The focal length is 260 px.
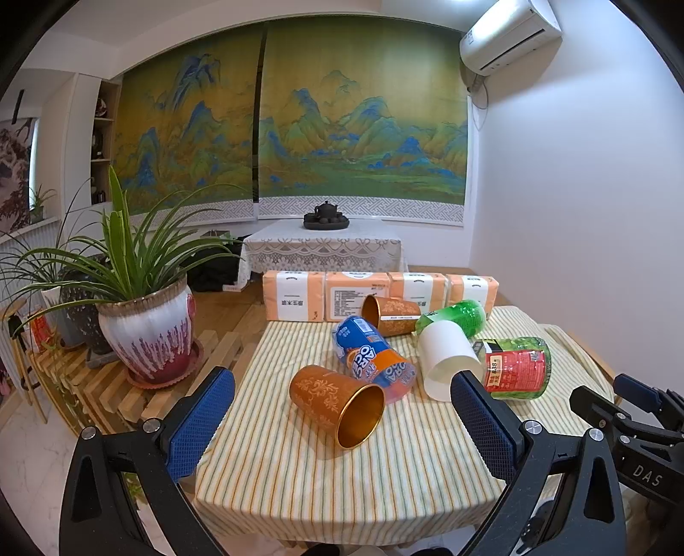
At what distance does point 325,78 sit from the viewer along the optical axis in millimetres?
1366

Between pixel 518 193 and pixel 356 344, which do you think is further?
pixel 518 193

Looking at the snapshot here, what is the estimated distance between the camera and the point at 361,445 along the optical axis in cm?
24.3

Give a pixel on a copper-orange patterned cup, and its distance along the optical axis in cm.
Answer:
[336, 404], 22.2 cm

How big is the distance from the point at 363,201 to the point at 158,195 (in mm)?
1639

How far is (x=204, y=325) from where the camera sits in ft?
3.440

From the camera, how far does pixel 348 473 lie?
0.687ft

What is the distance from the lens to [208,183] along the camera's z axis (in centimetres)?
162.9

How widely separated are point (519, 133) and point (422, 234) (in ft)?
3.297

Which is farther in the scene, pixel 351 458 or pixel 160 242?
pixel 160 242

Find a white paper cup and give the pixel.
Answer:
(447,358)

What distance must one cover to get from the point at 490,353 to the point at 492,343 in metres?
0.018

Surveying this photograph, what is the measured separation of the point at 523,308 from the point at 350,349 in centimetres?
130.3

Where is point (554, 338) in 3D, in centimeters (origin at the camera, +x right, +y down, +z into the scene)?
(47.3, 10.4, 44.4)

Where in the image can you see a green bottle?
(455, 317)

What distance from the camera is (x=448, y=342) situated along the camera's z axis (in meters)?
0.301

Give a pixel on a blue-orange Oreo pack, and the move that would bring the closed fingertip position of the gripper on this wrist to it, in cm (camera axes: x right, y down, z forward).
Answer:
(370, 357), offset (3.1, 4.1, 16.3)

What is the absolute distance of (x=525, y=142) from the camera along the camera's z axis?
1.010 m

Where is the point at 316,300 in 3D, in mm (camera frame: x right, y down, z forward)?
(-48, 15, 465)

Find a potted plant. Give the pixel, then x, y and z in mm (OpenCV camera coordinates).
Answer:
(145, 325), at (-246, 43, 259)

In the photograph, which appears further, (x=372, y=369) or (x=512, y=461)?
(x=372, y=369)

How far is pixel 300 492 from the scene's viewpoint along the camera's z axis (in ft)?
0.613
